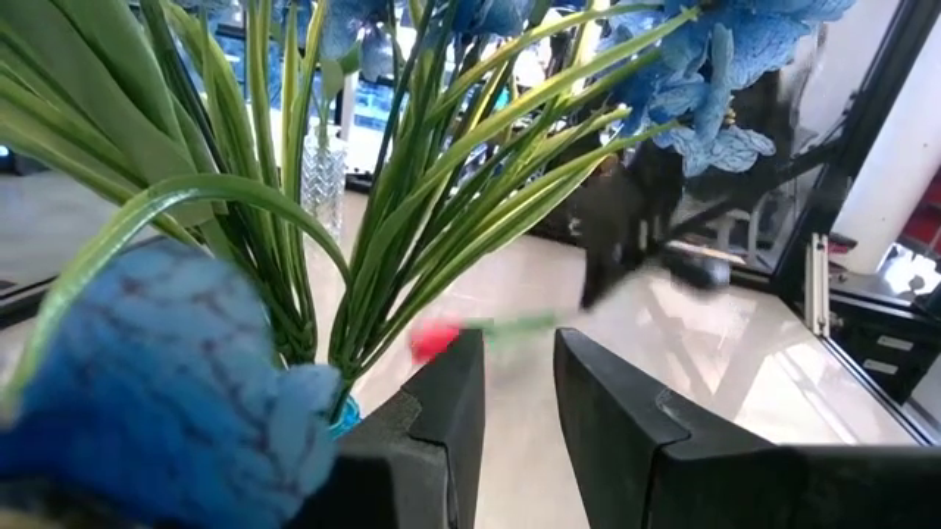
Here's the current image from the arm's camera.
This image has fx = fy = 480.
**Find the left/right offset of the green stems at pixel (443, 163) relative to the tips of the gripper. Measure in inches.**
left 0.7

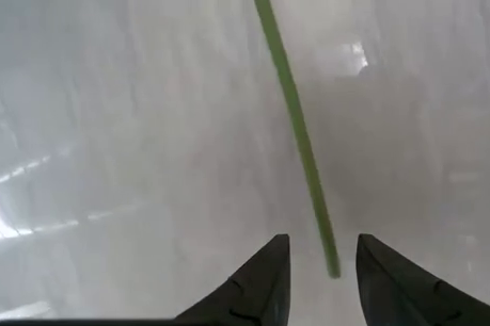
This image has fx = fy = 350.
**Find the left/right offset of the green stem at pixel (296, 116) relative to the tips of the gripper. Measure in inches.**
left 0.4

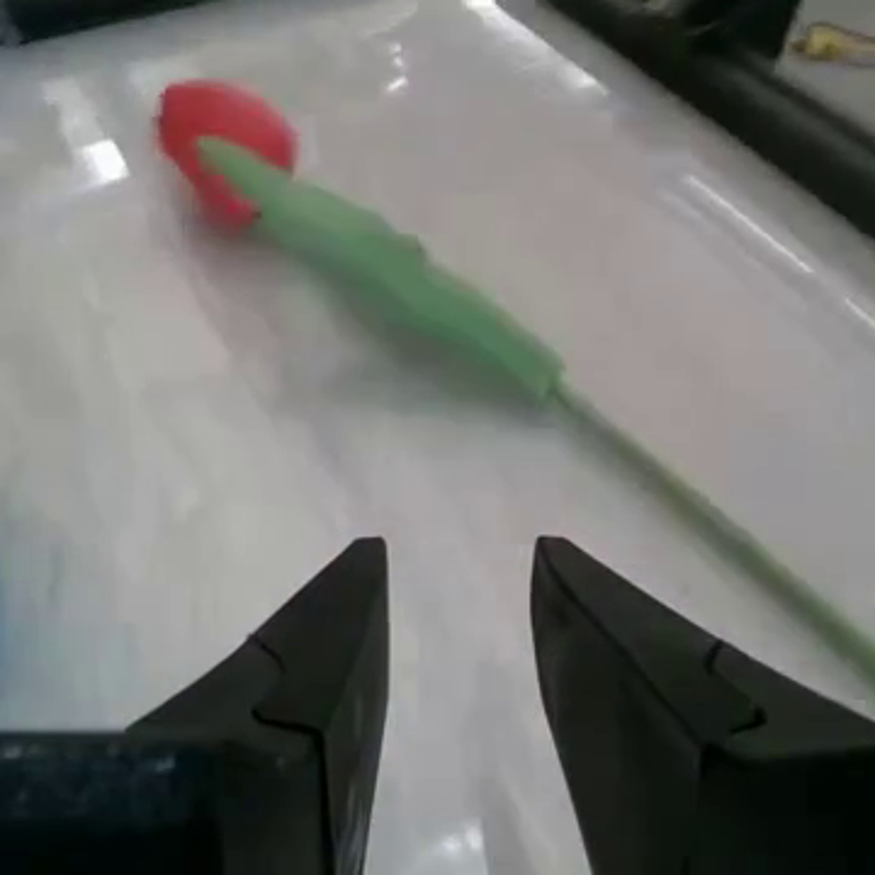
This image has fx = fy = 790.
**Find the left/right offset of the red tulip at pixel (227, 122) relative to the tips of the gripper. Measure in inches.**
left 2.3

